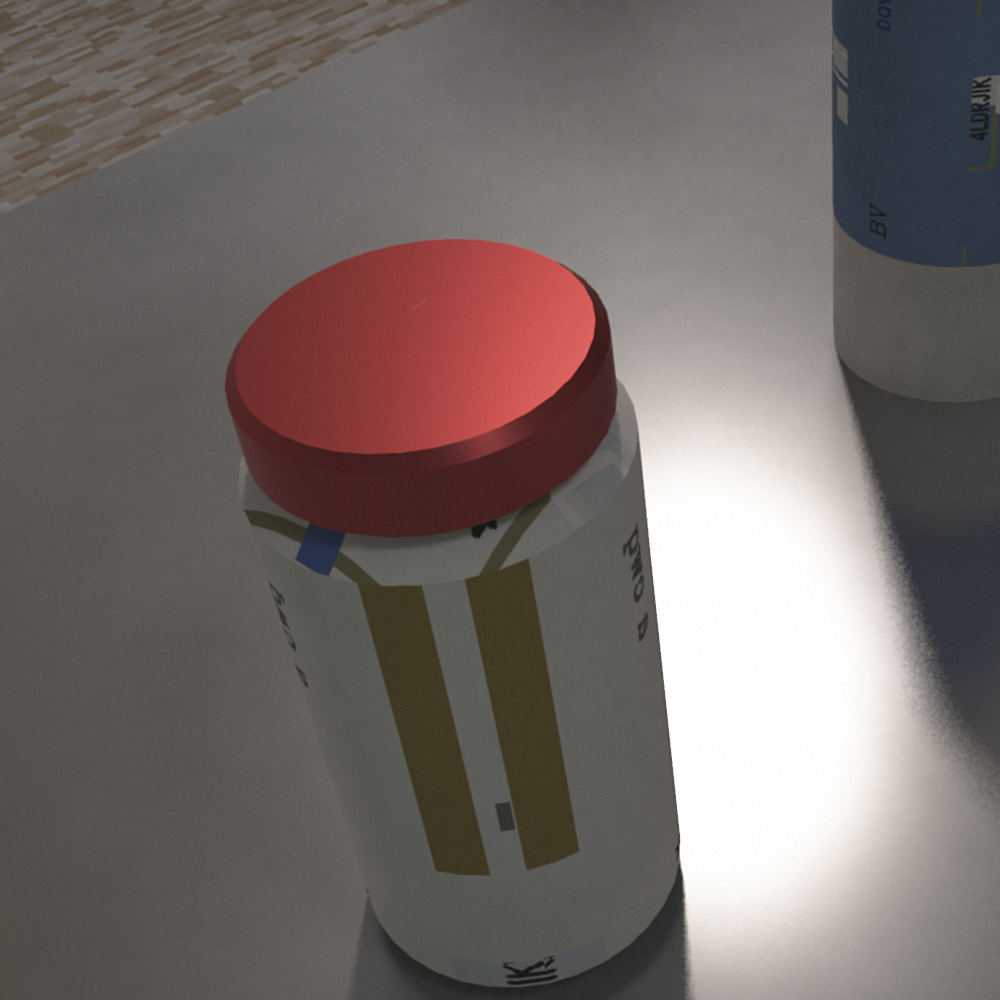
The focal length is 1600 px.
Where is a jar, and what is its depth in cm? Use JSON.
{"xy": [468, 598], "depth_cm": 22.2}
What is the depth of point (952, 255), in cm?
37.2
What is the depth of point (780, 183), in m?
0.49
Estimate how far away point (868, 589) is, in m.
0.35
